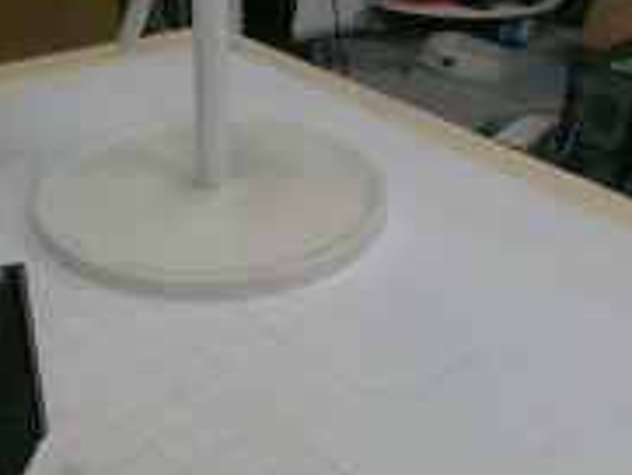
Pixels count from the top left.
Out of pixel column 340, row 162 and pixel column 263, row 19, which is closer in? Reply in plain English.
Pretty sure it's pixel column 340, row 162.
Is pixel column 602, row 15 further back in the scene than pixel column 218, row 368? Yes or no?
Yes.
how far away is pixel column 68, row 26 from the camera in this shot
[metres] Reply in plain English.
Maybe 1.94 m.
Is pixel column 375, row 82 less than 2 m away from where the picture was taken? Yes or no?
No.
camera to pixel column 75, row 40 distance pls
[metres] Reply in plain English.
It's about 1.97 m away.
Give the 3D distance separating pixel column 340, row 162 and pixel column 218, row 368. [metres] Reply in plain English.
About 0.20 m.
